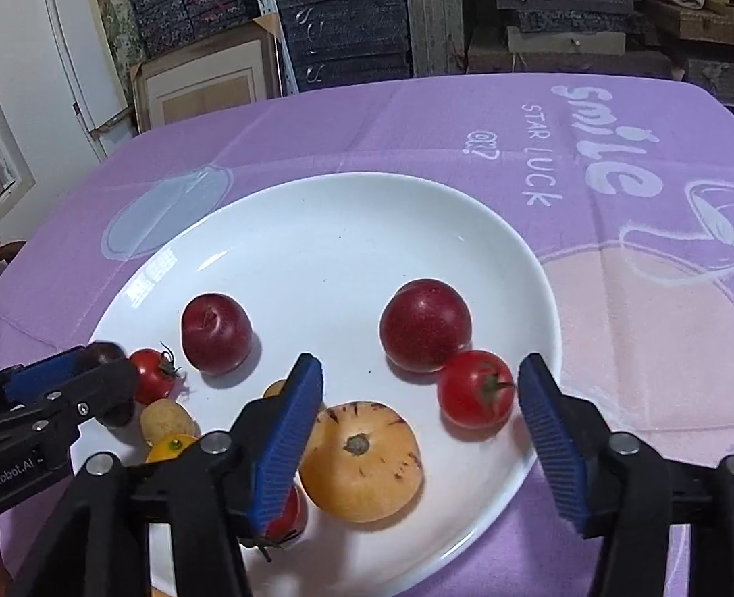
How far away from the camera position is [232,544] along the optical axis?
2.24 inches

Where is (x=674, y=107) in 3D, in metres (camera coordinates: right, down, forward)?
(0.343, -0.212, 0.335)

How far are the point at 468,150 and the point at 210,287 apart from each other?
23.7 centimetres

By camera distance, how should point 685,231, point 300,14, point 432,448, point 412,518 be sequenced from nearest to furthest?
point 412,518
point 432,448
point 685,231
point 300,14

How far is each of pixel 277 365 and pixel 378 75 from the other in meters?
1.183

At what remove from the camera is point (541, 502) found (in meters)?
0.141

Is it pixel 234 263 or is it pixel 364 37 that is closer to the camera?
pixel 234 263

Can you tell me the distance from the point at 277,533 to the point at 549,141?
35.2 centimetres

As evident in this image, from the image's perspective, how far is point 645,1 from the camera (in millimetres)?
773

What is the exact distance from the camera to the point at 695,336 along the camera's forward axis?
0.166m

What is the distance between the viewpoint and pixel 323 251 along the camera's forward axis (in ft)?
0.863

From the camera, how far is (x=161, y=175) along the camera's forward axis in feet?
1.523

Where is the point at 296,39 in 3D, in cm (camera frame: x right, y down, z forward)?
(-24.6, -79.8, 110.6)

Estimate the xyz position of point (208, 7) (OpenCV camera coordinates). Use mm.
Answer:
(-593, -981, 1105)

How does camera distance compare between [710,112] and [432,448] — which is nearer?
[432,448]

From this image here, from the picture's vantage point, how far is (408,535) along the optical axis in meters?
0.127

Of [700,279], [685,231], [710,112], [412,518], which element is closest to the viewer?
[412,518]

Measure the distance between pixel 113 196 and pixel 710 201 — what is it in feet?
2.107

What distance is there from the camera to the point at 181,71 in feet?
3.788

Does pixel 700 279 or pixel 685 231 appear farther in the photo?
pixel 685 231

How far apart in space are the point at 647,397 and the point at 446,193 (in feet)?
0.508

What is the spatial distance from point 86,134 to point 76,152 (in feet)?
0.248

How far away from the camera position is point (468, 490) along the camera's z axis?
131 millimetres
